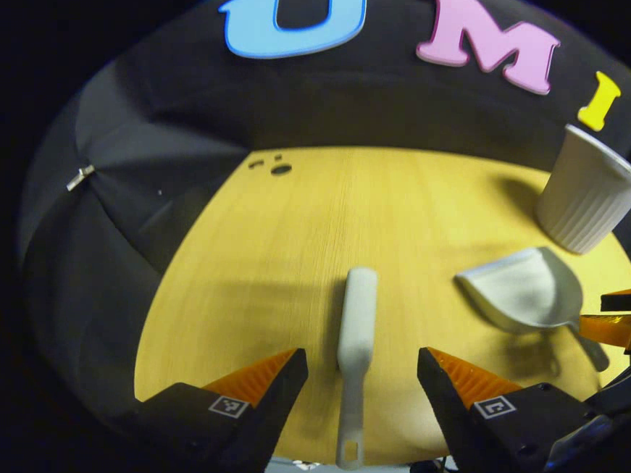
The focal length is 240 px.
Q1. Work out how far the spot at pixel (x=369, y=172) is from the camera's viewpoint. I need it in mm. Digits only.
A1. 502

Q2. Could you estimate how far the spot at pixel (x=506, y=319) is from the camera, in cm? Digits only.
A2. 19.8

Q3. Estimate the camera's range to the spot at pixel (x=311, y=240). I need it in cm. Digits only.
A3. 37.5

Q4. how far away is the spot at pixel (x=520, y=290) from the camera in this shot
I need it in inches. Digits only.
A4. 9.2

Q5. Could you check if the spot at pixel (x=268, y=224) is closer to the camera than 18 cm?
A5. no

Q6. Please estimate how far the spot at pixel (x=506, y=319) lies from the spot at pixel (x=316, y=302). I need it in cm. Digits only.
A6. 25.4

